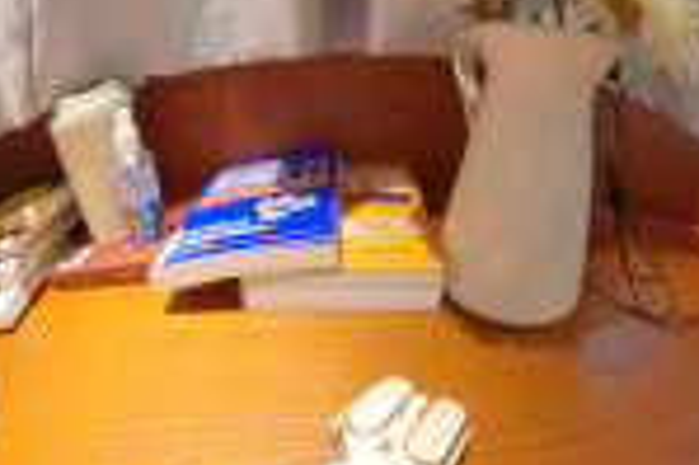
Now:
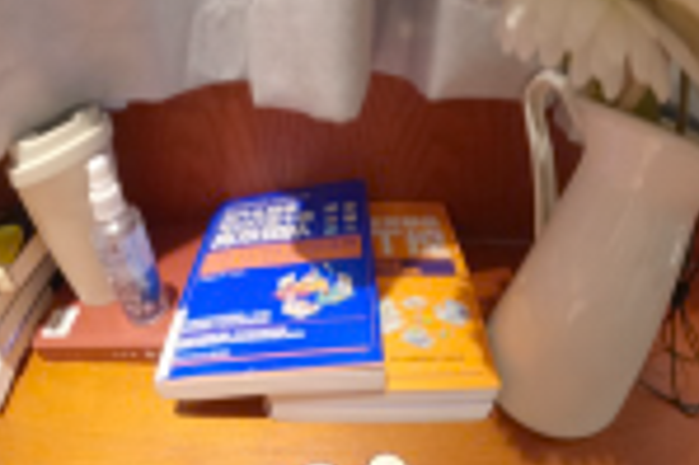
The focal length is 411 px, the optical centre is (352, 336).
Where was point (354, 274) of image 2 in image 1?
[319, 193]
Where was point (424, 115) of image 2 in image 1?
[382, 87]
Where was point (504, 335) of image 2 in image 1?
[447, 232]
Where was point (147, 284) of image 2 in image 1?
[152, 217]
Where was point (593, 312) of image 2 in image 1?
[510, 184]
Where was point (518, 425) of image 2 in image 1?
[468, 312]
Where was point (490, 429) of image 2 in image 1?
[443, 319]
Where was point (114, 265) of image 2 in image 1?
[127, 191]
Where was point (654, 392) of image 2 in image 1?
[615, 303]
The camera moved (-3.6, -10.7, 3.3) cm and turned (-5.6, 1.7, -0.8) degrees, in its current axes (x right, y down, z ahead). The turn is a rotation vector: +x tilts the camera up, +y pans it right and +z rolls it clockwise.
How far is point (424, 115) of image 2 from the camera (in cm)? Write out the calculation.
In image 1: (382, 87)
Lens distortion: too large to triangulate
Depth ≈ 31.4 cm
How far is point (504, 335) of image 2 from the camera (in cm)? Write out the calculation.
In image 1: (447, 232)
Lens distortion: too large to triangulate
Depth ≈ 26.1 cm
